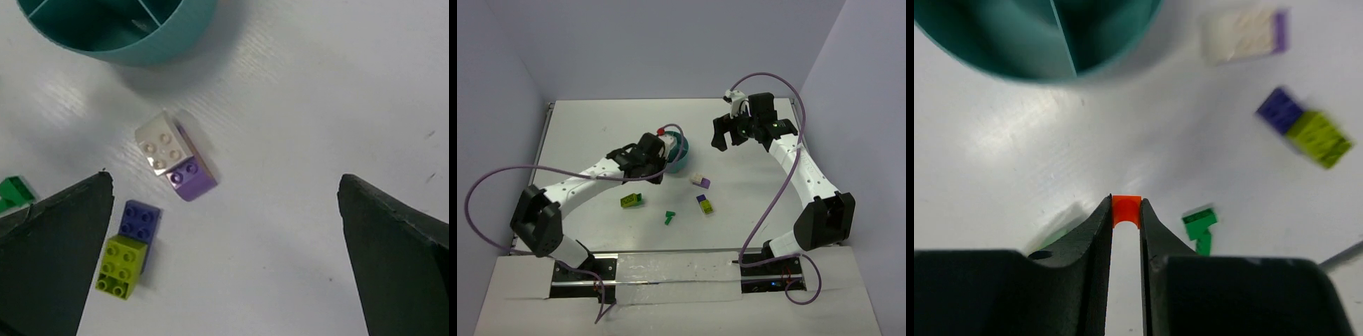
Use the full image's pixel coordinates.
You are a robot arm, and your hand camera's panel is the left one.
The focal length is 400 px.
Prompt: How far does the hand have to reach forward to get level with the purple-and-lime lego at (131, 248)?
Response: 2.5 in

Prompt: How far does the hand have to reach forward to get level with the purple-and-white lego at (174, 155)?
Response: 4.5 in

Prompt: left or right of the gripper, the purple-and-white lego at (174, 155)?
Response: left

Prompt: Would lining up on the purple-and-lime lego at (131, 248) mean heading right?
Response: no

